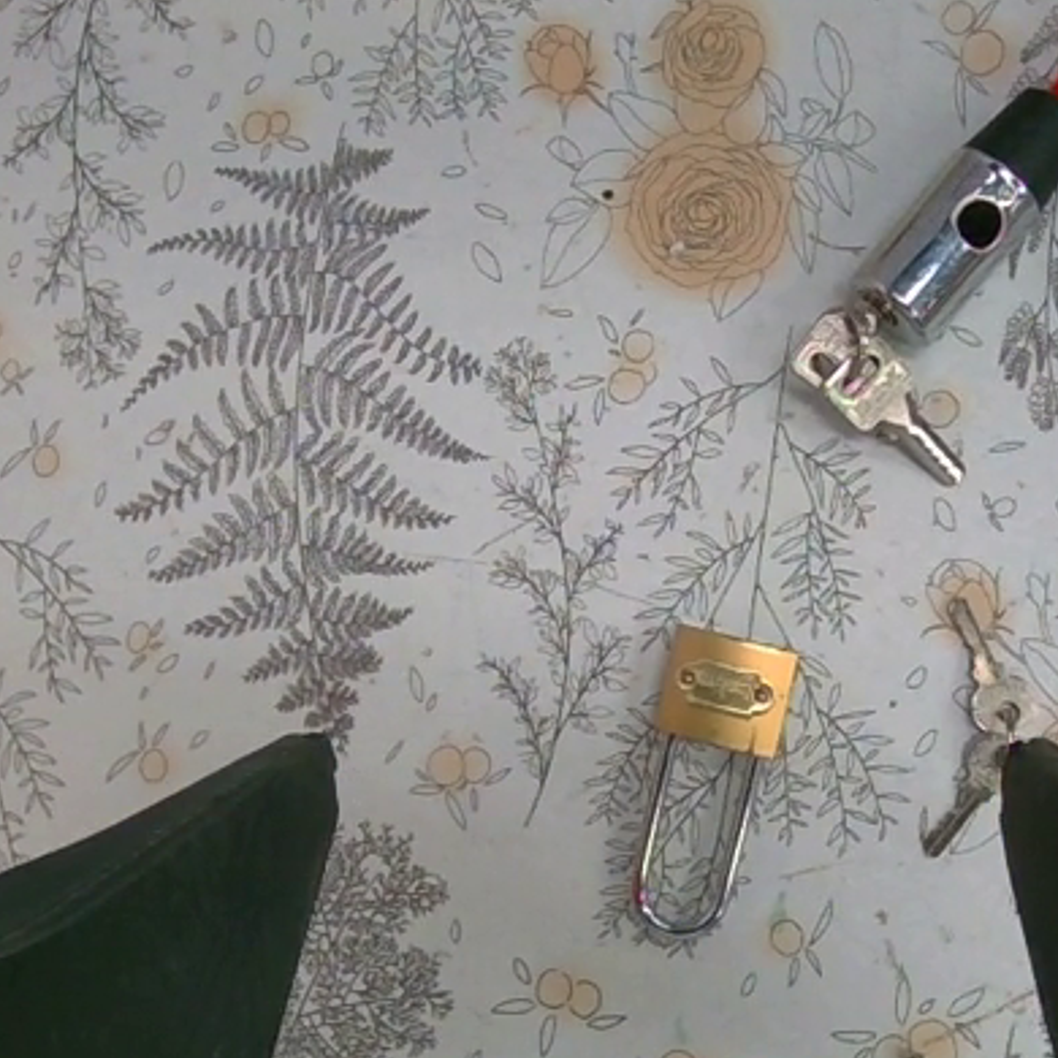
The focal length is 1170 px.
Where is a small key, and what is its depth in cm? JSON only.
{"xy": [972, 790], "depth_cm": 27.4}
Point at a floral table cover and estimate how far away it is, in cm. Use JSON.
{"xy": [188, 302], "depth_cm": 31.0}
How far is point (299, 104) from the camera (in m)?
0.309
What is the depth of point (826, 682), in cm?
28.1
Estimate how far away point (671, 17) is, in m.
0.296
